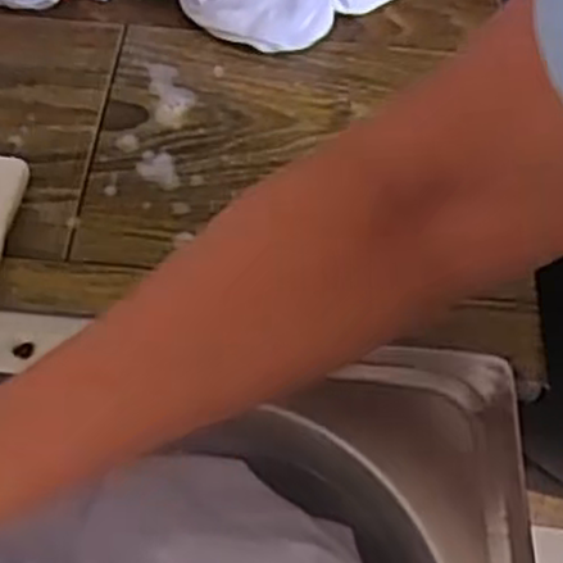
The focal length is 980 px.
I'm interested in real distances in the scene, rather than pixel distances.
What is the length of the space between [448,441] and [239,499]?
9.2 cm

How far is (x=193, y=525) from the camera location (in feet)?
1.37

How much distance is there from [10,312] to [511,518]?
0.731ft

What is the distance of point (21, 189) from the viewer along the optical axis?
0.46m

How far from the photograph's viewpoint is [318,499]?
0.44 metres

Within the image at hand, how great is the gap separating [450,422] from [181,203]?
16.4cm

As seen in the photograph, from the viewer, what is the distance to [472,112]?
31.5 cm

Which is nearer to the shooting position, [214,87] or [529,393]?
[529,393]

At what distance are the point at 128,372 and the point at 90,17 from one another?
0.965 ft

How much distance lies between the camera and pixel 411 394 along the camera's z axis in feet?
1.39

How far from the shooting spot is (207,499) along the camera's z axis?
43.1cm

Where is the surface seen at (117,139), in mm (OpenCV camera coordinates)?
(-85, -74, 500)

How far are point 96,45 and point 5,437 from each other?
0.922ft

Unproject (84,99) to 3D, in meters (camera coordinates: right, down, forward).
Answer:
(-0.107, -0.098, 0.518)

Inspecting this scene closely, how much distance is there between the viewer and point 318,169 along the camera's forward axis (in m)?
0.33

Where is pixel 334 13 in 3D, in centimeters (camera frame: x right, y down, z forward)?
(3.1, -15.9, 57.0)

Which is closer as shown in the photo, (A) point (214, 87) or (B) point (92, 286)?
(B) point (92, 286)

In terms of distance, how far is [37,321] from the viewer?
16.99 inches

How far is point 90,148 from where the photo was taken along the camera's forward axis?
0.49 meters
